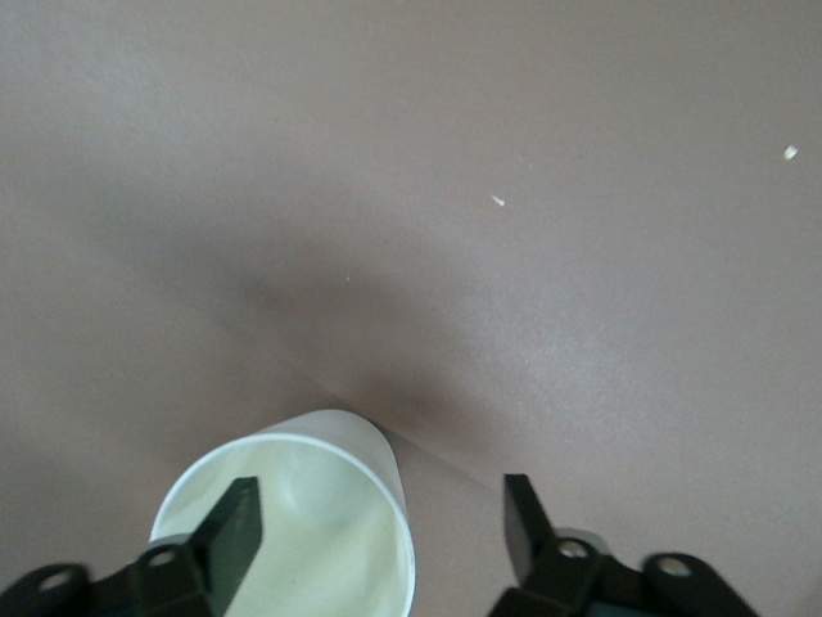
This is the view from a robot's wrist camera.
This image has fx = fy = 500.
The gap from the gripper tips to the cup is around 2.2 inches.
